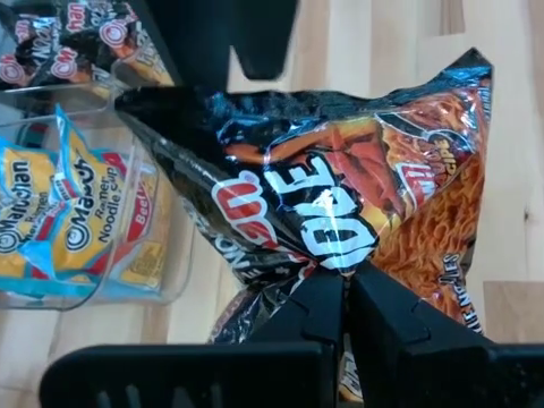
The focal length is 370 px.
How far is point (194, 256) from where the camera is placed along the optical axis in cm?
35.4

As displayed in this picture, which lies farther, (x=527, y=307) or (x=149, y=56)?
(x=149, y=56)

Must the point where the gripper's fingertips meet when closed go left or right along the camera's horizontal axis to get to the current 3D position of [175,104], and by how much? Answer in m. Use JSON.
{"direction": "left", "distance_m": 0.050}

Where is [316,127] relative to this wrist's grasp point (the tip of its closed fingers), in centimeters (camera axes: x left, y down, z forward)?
(0.7, -4.3, 0.3)

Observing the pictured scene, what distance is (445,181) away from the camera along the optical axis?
0.11m

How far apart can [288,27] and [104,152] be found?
0.909 ft

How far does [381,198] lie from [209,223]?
0.05m

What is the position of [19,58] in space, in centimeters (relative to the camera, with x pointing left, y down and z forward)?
(27.0, -15.7, 42.2)

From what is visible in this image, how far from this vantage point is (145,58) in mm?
371

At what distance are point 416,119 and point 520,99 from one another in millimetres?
244

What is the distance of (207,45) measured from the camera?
154 mm

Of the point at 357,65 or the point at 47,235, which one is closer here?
the point at 47,235

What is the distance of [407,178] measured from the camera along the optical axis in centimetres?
10.6

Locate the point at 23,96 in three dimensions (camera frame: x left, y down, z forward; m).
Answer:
(0.262, -0.113, 0.414)

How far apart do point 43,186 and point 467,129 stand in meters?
0.36

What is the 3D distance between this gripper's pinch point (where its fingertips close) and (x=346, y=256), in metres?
0.01

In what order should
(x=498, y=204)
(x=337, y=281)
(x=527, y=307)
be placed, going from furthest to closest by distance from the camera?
(x=498, y=204) → (x=527, y=307) → (x=337, y=281)

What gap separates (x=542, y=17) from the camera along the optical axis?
0.30 meters

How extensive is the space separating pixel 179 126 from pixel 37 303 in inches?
15.16

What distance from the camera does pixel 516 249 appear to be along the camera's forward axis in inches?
10.00

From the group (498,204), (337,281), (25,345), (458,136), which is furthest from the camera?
(25,345)

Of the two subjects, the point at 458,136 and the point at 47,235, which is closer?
the point at 458,136

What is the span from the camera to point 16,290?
33.5 centimetres

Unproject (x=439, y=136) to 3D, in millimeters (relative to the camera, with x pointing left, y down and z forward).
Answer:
(-53, -21, 112)

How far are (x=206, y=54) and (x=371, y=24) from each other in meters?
0.28

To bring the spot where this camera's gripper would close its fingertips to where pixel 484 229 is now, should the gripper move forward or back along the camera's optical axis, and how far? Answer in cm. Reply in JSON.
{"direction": "forward", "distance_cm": 15.8}

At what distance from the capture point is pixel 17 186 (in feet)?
1.13
